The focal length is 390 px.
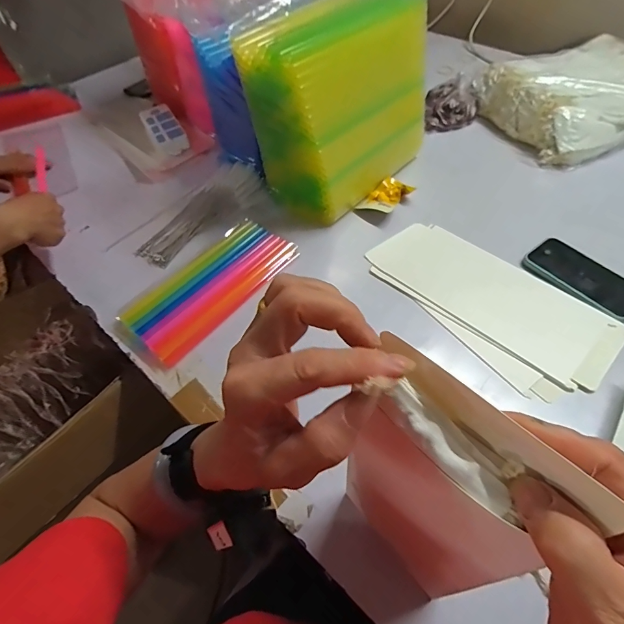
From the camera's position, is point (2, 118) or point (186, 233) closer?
point (186, 233)

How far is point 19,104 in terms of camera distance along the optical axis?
3.120ft

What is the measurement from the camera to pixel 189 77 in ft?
2.807

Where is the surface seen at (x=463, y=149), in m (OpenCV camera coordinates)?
(0.310, -0.332, 0.799)

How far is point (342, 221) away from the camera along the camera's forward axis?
69.9 centimetres

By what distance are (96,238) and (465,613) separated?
77.2 centimetres

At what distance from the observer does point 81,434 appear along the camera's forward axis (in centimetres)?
57.1

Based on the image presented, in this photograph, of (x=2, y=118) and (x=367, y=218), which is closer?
(x=367, y=218)

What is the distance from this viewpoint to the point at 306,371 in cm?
17.1

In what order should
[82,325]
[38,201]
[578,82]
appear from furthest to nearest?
1. [578,82]
2. [82,325]
3. [38,201]

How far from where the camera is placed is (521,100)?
77.4 cm

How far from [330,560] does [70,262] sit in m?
0.625

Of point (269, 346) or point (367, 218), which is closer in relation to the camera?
point (269, 346)

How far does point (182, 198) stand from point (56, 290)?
281 millimetres

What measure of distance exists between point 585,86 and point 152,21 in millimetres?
868

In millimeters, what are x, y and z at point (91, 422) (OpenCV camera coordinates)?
(-325, 163, 576)

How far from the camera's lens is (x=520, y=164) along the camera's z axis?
2.528 feet

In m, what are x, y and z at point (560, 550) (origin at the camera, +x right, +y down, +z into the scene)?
(0.093, 0.089, 0.146)

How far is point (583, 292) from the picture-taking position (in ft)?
1.831

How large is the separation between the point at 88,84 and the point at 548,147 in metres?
1.161

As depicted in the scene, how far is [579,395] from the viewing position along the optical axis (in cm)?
48.6

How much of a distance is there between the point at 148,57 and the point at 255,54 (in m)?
0.542

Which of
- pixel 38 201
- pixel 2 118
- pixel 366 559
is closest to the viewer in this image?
pixel 366 559
